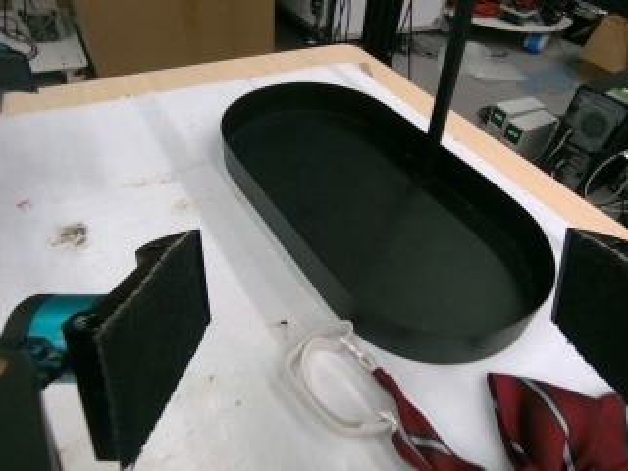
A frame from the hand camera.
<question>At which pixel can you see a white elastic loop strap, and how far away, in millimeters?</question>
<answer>(x=332, y=377), 230 mm</answer>
